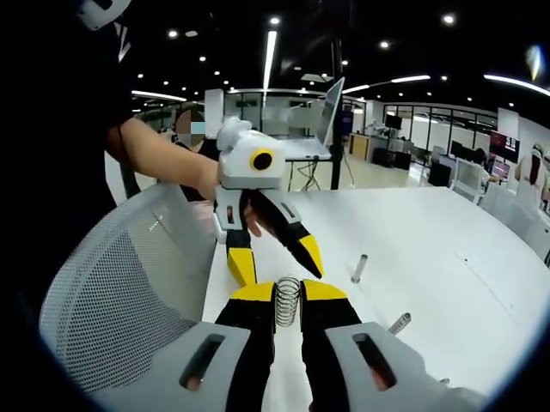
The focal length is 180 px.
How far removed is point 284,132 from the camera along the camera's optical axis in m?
5.30

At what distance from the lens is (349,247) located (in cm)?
37.0

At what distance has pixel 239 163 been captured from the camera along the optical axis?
19.3cm

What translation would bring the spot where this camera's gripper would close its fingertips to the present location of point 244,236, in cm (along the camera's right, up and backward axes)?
(-4.1, 2.9, -4.6)

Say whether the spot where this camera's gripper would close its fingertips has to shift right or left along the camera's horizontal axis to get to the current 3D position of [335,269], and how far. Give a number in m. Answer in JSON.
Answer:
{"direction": "right", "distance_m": 0.095}

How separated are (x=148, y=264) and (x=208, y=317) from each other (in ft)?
0.38

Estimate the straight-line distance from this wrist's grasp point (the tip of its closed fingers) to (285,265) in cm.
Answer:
20.6

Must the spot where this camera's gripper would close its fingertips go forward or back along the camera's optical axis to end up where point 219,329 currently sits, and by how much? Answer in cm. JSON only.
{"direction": "back", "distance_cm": 7.0}

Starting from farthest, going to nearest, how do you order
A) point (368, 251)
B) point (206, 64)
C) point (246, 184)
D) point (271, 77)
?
point (271, 77) > point (206, 64) > point (368, 251) > point (246, 184)

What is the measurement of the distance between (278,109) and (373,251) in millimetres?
5589

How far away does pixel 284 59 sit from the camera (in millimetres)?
3579

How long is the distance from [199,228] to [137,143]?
8.48 inches

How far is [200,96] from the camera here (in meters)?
4.99

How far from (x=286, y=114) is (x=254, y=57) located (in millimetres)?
2073

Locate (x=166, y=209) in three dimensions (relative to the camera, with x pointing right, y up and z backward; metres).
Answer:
(-0.203, -0.013, -0.272)

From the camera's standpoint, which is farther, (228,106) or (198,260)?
(228,106)

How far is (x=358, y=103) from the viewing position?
5.17 meters

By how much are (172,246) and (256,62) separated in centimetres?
510.6

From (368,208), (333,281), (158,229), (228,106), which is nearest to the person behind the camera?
(158,229)

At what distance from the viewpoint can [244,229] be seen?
18.1 cm

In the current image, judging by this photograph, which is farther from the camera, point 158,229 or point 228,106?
point 228,106

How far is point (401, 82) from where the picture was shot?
11.951 ft

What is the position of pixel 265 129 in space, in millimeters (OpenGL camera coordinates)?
(-537, 2285, -5346)

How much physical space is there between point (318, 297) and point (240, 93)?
6241mm

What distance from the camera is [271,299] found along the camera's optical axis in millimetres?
85

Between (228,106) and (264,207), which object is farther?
(228,106)

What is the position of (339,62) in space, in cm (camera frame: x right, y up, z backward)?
(21.9, 54.3, -52.5)
